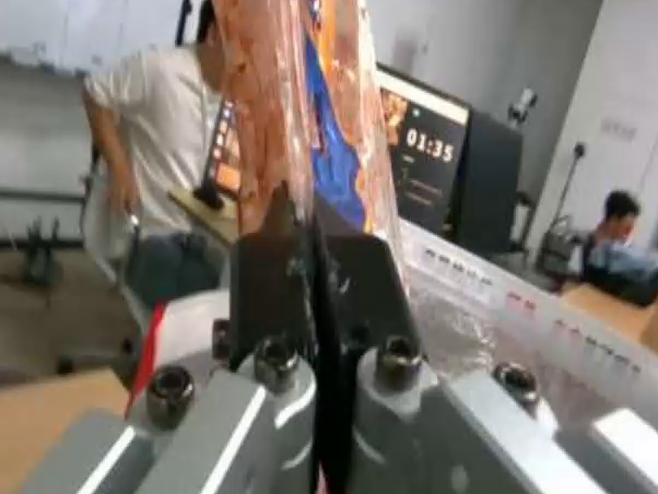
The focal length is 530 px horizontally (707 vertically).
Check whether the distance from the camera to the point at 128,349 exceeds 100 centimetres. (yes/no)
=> Yes.
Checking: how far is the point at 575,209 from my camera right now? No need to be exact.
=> 491 centimetres.
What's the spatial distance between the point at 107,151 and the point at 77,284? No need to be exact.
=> 127 centimetres.
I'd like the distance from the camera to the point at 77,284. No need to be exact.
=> 265 centimetres.
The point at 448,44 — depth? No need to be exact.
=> 490 centimetres.
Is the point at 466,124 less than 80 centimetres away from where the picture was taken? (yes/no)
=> No.
